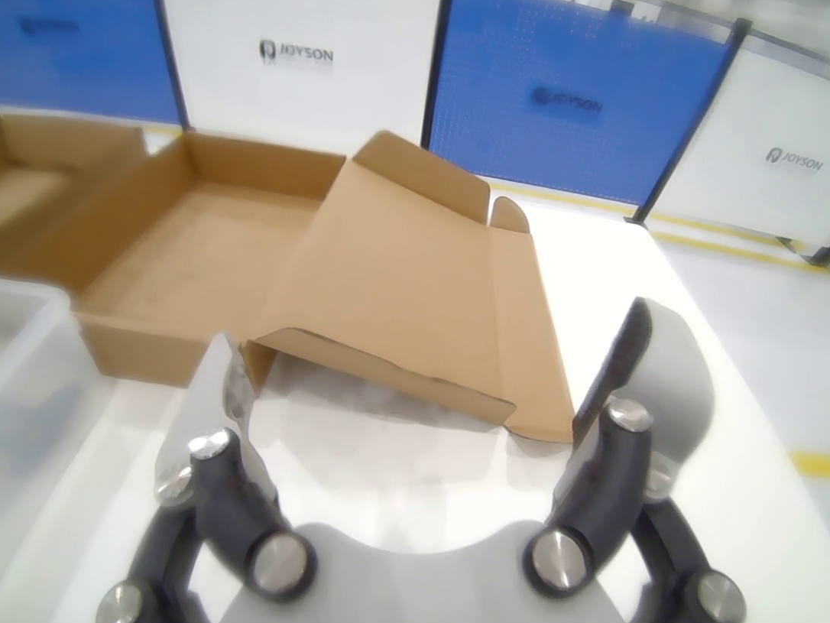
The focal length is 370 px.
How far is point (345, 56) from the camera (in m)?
1.948
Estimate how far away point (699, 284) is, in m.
2.103
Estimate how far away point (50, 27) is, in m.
1.843
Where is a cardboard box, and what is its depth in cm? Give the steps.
Location: (372, 265)
Endpoints: (54, 224), (545, 298)
Size in pixels = √((545 - 54)² + (298 - 224)²) = 497 px
Physical size ≈ 48.8 cm
Depth = focal length × physical size / size in pixels = 370 × 48.8 / 497 = 36.3 cm
